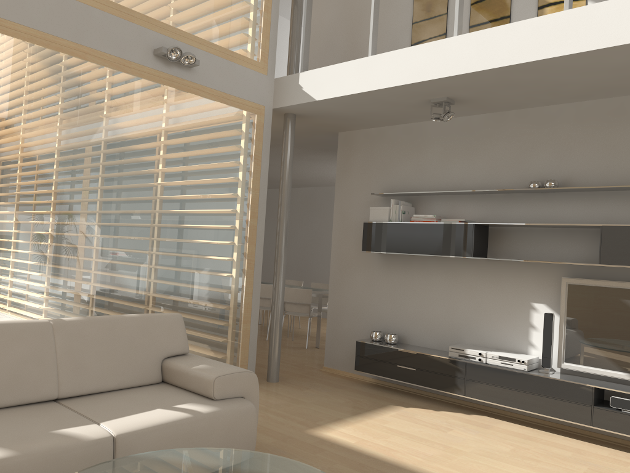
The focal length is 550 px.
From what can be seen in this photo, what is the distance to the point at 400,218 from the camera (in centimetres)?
532

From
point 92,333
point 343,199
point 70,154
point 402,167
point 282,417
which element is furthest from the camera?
point 343,199

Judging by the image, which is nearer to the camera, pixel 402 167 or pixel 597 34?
pixel 597 34

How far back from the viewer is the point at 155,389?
3.29 meters

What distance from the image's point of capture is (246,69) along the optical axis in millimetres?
5107

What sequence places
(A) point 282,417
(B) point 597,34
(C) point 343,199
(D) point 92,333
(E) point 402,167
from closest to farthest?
(D) point 92,333 → (B) point 597,34 → (A) point 282,417 → (E) point 402,167 → (C) point 343,199

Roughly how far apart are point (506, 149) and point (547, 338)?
1.68 m

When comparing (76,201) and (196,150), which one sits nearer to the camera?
(76,201)

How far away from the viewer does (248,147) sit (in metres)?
5.16

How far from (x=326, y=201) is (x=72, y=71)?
767 centimetres

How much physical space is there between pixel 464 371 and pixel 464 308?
614mm

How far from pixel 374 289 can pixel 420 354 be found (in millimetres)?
967

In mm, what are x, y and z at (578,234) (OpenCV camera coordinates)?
(2154, -18, 4469)

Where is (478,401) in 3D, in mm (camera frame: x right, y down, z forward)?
(1477, 1494, 4934)

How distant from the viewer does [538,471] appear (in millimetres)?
3510

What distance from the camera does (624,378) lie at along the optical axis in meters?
4.10

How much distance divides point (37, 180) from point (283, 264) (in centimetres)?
245

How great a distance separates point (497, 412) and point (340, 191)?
2787 millimetres

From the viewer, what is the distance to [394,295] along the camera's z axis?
5.60 metres

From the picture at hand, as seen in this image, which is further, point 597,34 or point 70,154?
point 70,154

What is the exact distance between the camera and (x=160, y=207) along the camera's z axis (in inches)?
176

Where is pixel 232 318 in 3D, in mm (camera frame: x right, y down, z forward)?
(-763, 758, 5071)

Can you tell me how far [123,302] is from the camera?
424cm
